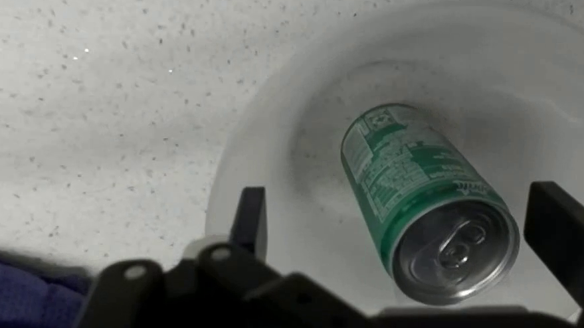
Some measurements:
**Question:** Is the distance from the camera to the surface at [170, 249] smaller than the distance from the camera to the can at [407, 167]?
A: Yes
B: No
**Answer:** B

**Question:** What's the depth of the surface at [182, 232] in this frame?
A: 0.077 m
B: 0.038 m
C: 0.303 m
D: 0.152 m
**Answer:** C

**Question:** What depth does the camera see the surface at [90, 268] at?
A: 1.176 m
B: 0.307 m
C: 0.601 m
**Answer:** B

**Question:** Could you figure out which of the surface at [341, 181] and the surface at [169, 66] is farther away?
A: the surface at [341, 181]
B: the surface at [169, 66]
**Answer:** A

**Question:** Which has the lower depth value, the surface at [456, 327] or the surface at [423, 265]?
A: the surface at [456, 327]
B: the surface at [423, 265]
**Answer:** A

